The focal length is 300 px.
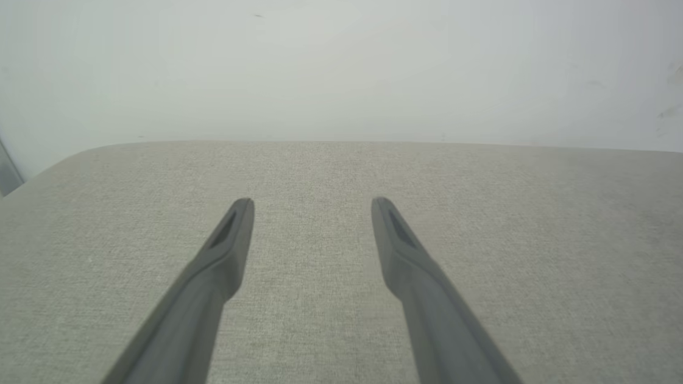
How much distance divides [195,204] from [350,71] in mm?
389

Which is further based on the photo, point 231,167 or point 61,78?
point 61,78

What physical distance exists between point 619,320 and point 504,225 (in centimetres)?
10.5

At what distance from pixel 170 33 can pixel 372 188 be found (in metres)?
0.477

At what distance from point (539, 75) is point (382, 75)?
0.302m

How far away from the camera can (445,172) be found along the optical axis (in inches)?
14.50

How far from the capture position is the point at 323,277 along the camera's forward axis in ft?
0.749

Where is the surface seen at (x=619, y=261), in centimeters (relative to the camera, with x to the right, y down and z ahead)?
(23.4, 5.9, 25.5)

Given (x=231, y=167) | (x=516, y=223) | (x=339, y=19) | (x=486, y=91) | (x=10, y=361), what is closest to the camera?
(x=10, y=361)

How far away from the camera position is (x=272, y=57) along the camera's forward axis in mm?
535

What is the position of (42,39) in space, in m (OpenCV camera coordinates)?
(-0.563, -0.288, 0.495)

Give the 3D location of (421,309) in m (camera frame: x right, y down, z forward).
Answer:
(0.018, 0.026, 0.067)

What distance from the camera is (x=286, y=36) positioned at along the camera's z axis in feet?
1.696

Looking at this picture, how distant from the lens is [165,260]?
9.13 inches

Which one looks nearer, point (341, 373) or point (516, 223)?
point (341, 373)

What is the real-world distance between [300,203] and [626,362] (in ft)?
0.878

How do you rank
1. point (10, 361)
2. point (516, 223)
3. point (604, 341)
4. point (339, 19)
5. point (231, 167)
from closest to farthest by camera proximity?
point (10, 361)
point (604, 341)
point (516, 223)
point (231, 167)
point (339, 19)

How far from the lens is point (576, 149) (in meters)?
0.467

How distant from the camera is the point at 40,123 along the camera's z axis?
1.920 feet

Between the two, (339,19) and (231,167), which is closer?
(231,167)

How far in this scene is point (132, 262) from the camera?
0.228 metres

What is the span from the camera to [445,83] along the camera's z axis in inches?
22.69

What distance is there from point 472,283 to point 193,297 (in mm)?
215
